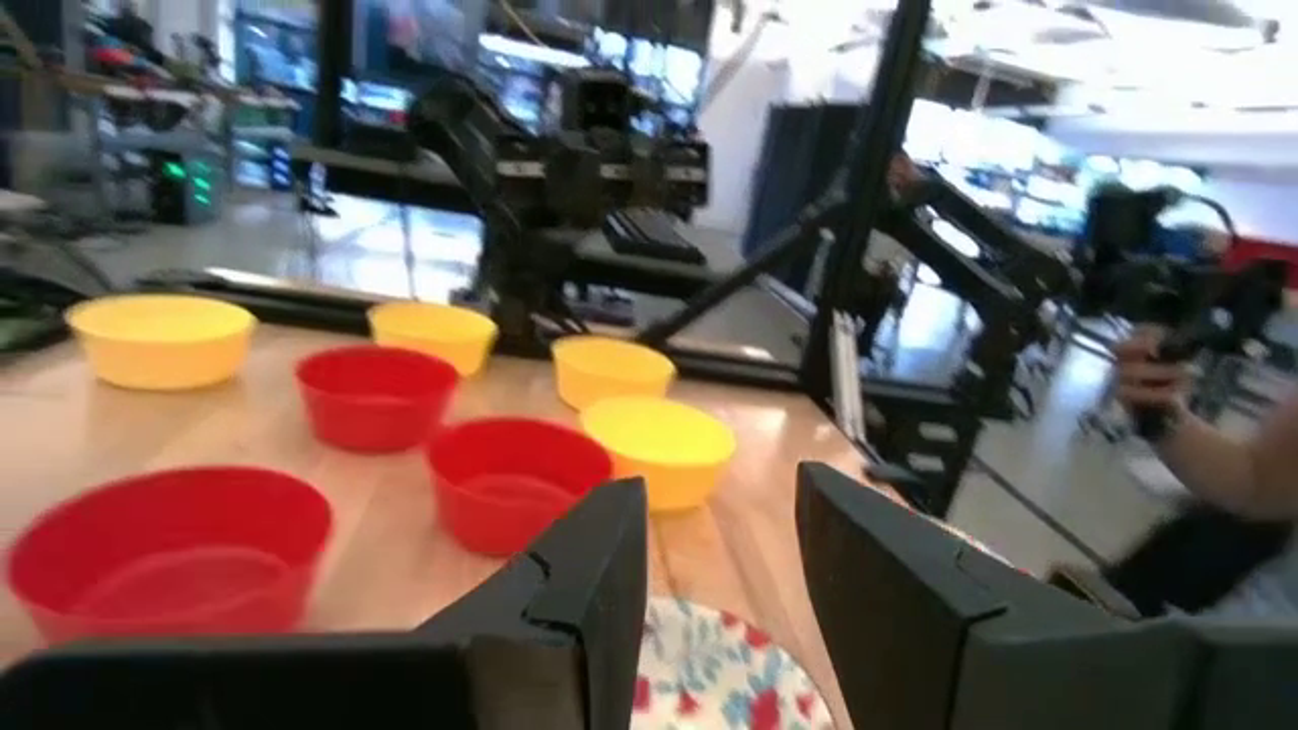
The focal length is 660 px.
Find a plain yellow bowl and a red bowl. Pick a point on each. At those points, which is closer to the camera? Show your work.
Plain yellow bowl: pixel (165, 341), depth ≈ 48.1 cm
Red bowl: pixel (376, 388), depth ≈ 54.5 cm
Comparison: 48.1 < 54.5
Closer: plain yellow bowl
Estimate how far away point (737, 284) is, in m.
0.748
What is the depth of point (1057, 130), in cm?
407.6
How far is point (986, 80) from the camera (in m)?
4.167
